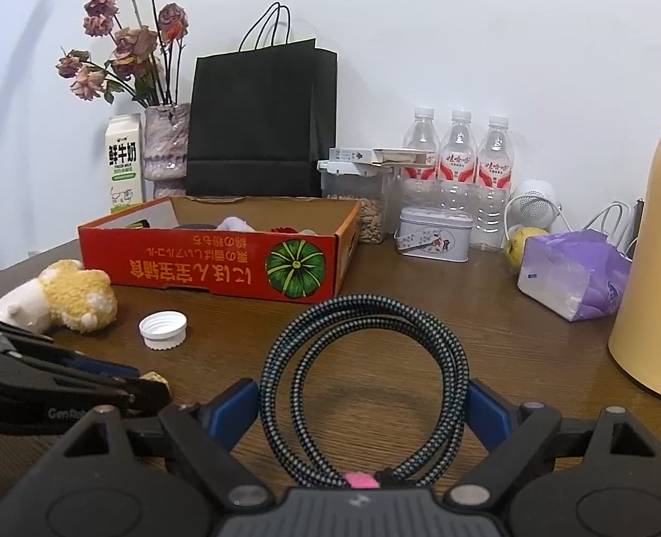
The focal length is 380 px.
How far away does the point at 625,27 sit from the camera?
410 millimetres

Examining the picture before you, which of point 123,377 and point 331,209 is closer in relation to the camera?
point 123,377

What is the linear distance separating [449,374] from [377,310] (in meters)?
0.04

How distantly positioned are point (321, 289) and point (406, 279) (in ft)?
0.41

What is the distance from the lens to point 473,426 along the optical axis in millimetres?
115

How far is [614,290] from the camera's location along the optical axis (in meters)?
0.33

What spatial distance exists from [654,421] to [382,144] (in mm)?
580

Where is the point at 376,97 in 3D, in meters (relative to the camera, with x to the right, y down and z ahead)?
(0.076, -0.301, 0.613)

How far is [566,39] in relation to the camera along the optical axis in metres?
0.47

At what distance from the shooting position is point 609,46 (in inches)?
17.20

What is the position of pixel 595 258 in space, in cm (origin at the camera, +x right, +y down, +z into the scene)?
(29.2, -1.7, 34.4)

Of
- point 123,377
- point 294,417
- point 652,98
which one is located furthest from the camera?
point 652,98

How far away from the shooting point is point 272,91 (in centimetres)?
55.6

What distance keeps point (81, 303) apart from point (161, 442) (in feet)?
0.83

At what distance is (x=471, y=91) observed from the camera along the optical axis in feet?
1.82

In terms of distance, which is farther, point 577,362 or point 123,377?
point 577,362

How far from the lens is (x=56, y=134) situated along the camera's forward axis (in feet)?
2.96

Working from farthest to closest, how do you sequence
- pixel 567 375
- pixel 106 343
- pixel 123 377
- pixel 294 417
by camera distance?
pixel 106 343, pixel 567 375, pixel 123 377, pixel 294 417

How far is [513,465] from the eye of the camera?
0.194 feet

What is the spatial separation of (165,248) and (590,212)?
65.0 cm

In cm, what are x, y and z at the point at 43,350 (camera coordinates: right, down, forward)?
(-17.1, 4.4, 17.1)

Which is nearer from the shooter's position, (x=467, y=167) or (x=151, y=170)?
(x=467, y=167)

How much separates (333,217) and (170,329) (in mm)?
334
